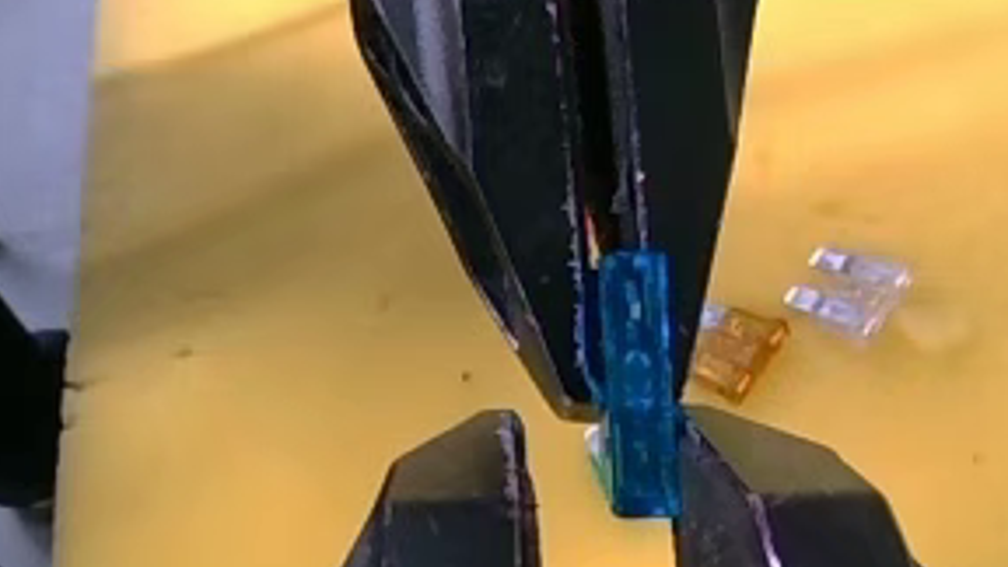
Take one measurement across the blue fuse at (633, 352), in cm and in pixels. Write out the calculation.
Real size ≈ 1.9 cm
Edges: (630, 249), (638, 519)
Size in the image = √((638 - 630)² + (519 - 249)²) = 270 px
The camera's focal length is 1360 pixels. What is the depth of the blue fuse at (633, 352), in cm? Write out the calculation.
Depth = focal length × real size / size in the image = 1360 × 1.9 / 270 = 9.6 cm
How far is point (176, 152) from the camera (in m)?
0.330
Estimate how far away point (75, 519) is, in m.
0.278
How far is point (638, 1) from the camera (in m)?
0.100
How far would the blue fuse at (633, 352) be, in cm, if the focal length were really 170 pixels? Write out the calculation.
Depth = focal length × real size / size in the image = 170 × 1.9 / 270 = 1.2 cm
